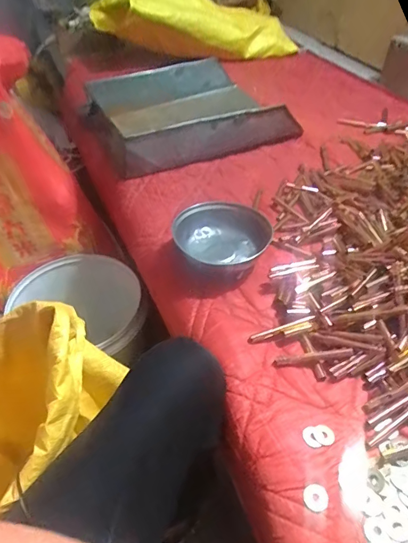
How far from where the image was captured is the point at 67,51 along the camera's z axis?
144.1 centimetres

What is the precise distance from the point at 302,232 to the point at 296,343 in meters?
0.20

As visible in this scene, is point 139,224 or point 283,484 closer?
point 283,484

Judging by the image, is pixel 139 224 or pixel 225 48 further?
pixel 225 48

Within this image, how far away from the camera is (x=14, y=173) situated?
76.9 cm

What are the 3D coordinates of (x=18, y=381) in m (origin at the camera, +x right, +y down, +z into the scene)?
(-0.278, 0.166, 0.607)

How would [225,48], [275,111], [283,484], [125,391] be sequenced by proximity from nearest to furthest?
[283,484] < [125,391] < [275,111] < [225,48]

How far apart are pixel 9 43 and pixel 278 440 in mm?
728

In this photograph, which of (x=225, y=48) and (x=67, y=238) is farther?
(x=225, y=48)

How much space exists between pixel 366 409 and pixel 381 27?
1.24 meters

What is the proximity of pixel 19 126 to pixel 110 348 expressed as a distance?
0.43m

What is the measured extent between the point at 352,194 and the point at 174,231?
0.34 meters

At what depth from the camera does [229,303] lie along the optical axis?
54.8 cm

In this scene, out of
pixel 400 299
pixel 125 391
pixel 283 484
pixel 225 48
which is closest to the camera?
pixel 283 484

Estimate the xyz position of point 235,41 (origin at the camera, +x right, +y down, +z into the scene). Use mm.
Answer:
(88, -637, 1160)

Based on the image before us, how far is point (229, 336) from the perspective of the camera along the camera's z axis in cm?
50.6

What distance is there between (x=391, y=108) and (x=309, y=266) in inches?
26.78

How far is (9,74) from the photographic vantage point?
2.367ft

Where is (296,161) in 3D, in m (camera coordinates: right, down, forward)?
(0.193, -0.227, 0.855)

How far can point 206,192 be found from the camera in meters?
0.79

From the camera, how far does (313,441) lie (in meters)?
0.41

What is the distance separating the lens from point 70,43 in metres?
1.37

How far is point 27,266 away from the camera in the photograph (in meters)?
0.89
